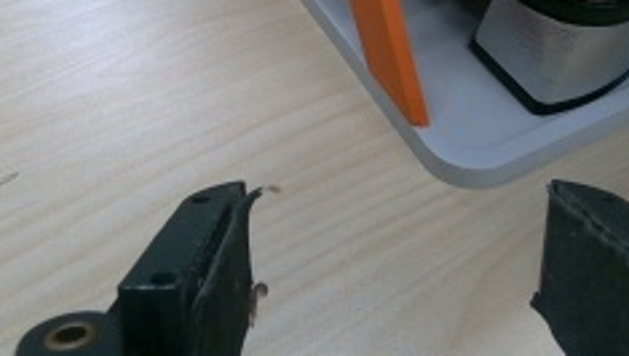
- Assess if the spot at column 309, row 343 is at a larger distance from the camera than the spot at column 285, row 212.
- No
- Would you say the spot at column 464, row 346 is behind the spot at column 432, row 215, depth-wise, from the camera's view?
- No
- How far away from the viewer does the spot at column 568, row 49 sit?
- The camera is separated from the spot at column 568, row 49 by 20.5 centimeters.
- Distance from the spot at column 309, row 343 to the spot at column 421, row 247?
- The vector from the spot at column 421, row 247 to the spot at column 309, row 343 has a length of 5.2 centimeters.
- the camera and the spot at column 317, row 140 more than 14 centimeters apart?
- Yes
- At what distance from the camera does the spot at column 421, row 247 appear?
- From where the picture was taken, the spot at column 421, row 247 is about 20.6 centimeters away.
